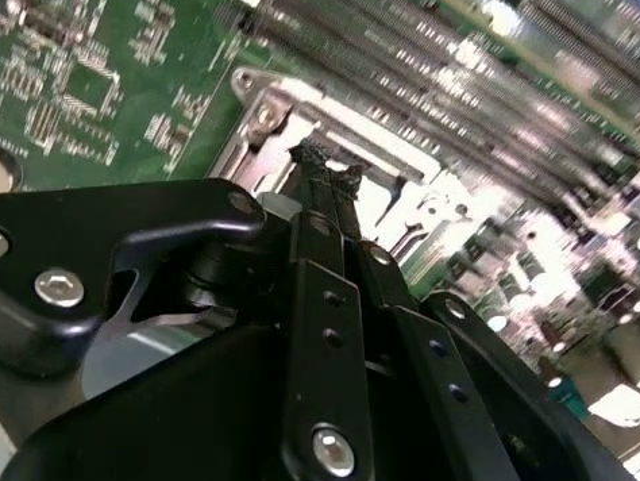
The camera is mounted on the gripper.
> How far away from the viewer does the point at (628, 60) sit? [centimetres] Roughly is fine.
17 centimetres
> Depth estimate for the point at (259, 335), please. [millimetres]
86 millimetres
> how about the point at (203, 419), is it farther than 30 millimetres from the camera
yes
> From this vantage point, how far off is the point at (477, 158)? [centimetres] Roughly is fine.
20 centimetres
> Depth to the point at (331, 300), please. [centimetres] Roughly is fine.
9 centimetres
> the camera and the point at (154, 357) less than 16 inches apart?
yes
